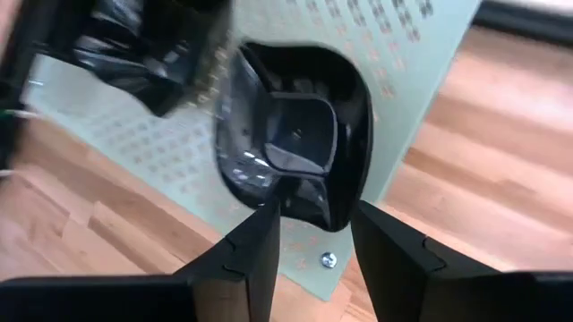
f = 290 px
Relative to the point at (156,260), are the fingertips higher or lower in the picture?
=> higher
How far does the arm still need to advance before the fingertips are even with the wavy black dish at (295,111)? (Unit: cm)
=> 6
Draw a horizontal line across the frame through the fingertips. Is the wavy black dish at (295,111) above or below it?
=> above
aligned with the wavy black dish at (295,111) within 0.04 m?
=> yes
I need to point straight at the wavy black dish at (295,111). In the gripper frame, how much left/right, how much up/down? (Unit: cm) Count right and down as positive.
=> -1, -3
